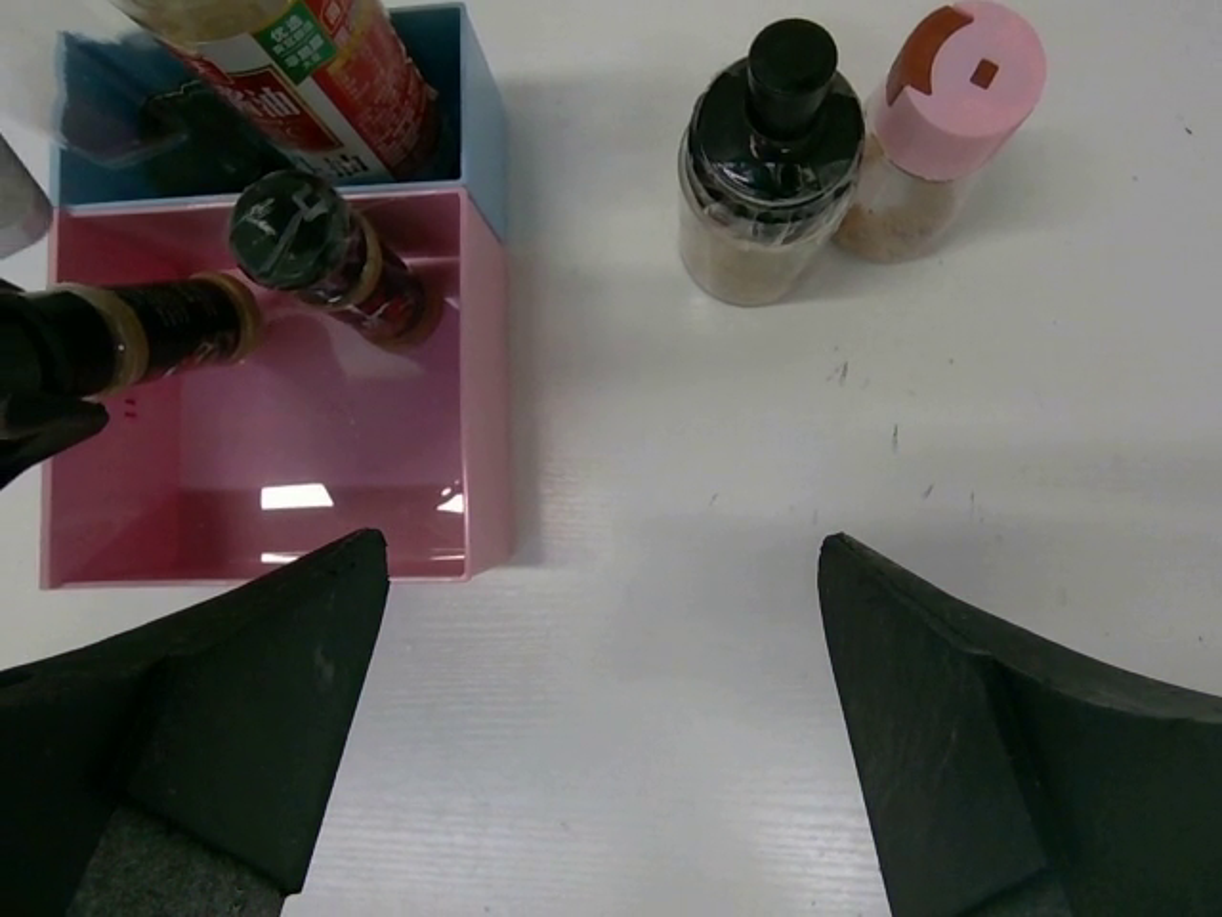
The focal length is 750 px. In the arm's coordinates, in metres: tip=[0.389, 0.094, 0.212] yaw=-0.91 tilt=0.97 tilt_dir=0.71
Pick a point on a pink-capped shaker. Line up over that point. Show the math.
Pink-capped shaker: pixel (969, 75)
Going straight down, the gripper lands at: (653, 538)
Gap right in the picture ≈ 0.109 m
Gap up in the picture ≈ 0.150 m
Picture right, in the arm's axes = (cos(yaw), sin(yaw)) = (cos(-0.91), sin(-0.91)) = (0.614, -0.790)
Picture up, in the arm's axes = (-sin(yaw), cos(yaw)) = (0.790, 0.614)
Move = gap right × picture right + gap up × picture up = 0.109 × (0.614, -0.790) + 0.150 × (0.790, 0.614) = (0.185, 0.006) m
Goal = tip + move = (0.389, 0.094) + (0.185, 0.006) = (0.574, 0.100) m
Length of the move = √(0.185² + 0.006²) = 0.185 m
Lined up before moving (within 0.02 m)? 0.185 ≥ 0.02, so no
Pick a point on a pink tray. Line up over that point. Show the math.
Pink tray: pixel (222, 472)
Going straight down, the gripper lands at: (653, 538)
Gap right in the picture ≈ -0.204 m
Gap up in the picture ≈ 0.031 m
Picture right, in the arm's axes = (cos(yaw), sin(yaw)) = (cos(-0.91), sin(-0.91)) = (0.614, -0.790)
Picture up, in the arm's axes = (-sin(yaw), cos(yaw)) = (0.790, 0.614)
Move = gap right × picture right + gap up × picture up = -0.204 × (0.614, -0.790) + 0.031 × (0.790, 0.614) = (-0.101, 0.180) m
Goal = tip + move = (0.389, 0.094) + (-0.101, 0.180) = (0.288, 0.274) m
Length of the move = √((-0.101)² + 0.180²) = 0.206 m
Lined up before moving (within 0.02 m)? 0.206 ≥ 0.02, so no
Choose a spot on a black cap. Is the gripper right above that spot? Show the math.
Black cap: pixel (791, 58)
Going straight down, the gripper lands at: (653, 538)
Gap right in the picture ≈ 0.047 m
Gap up in the picture ≈ 0.134 m
Picture right, in the arm's axes = (cos(yaw), sin(yaw)) = (cos(-0.91), sin(-0.91)) = (0.614, -0.790)
Picture up, in the arm's axes = (-sin(yaw), cos(yaw)) = (0.790, 0.614)
Move = gap right × picture right + gap up × picture up = 0.047 × (0.614, -0.790) + 0.134 × (0.790, 0.614) = (0.135, 0.045) m
Goal = tip + move = (0.389, 0.094) + (0.135, 0.045) = (0.524, 0.139) m
Length of the move = √(0.135² + 0.045²) = 0.142 m
Lined up (within 0.02 m)? 0.142 ≥ 0.02, so no
